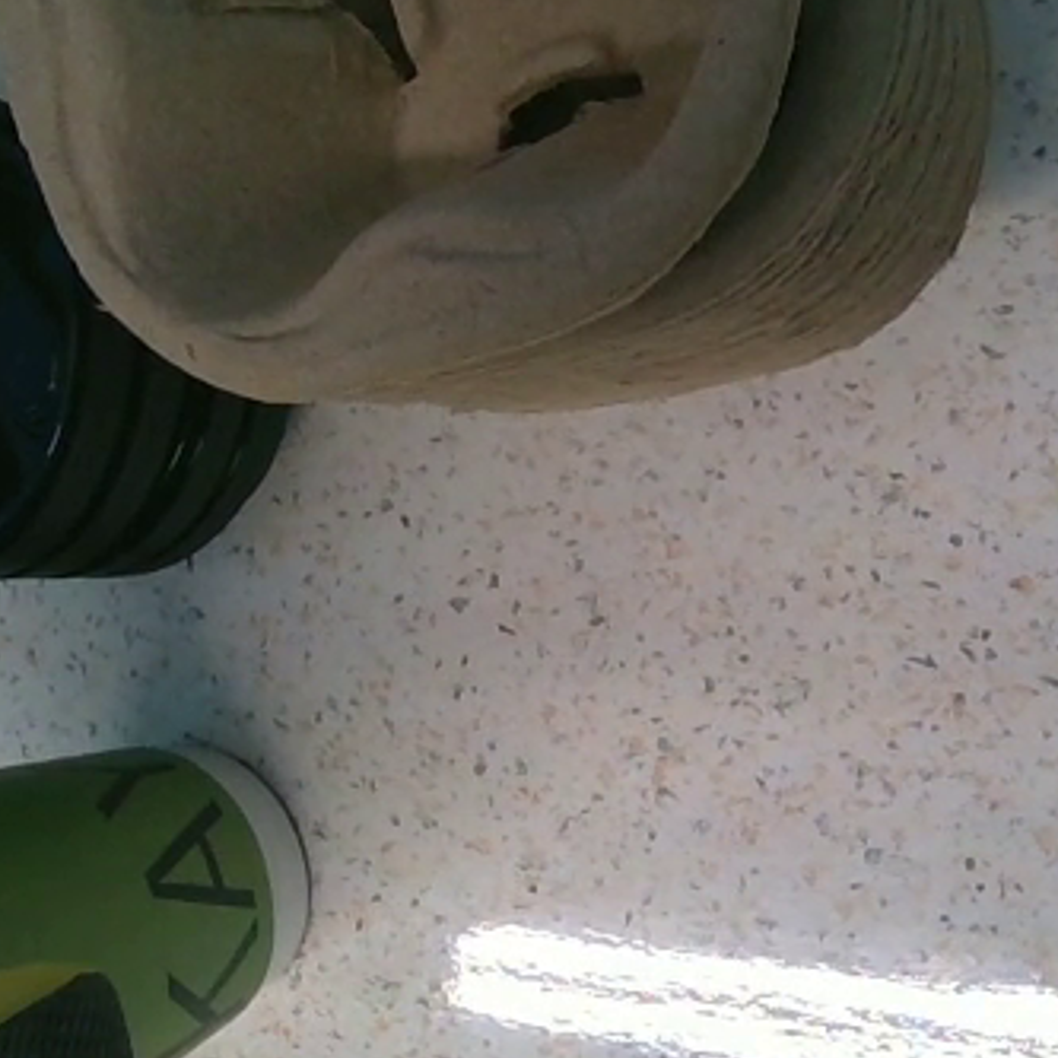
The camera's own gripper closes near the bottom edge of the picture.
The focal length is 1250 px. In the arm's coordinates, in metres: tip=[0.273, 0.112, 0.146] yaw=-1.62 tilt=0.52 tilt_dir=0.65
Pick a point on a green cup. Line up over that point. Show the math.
Green cup: pixel (11, 903)
Where the gripper would land: (992, 710)
Gap right in the image ≈ -0.148 m
Gap up in the image ≈ -0.027 m
Image right, in the arm's axes = (cos(yaw), sin(yaw)) = (cos(-1.62), sin(-1.62)) = (-0.049, -0.999)
Image up, in the arm's axes = (-sin(yaw), cos(yaw)) = (0.999, -0.049)
Move = gap right · image right + gap up · image up = -0.148 · (-0.049, -0.999) + (-0.027) · (0.999, -0.049) = (-0.020, 0.149) m
New position = tip + move = (0.273, 0.112) + (-0.020, 0.149) = (0.253, 0.261) m
Distance to move = √((-0.020)² + 0.149²) = 0.150 m
Already lined up (within 0.02 m)? 0.150 ≥ 0.02, so no
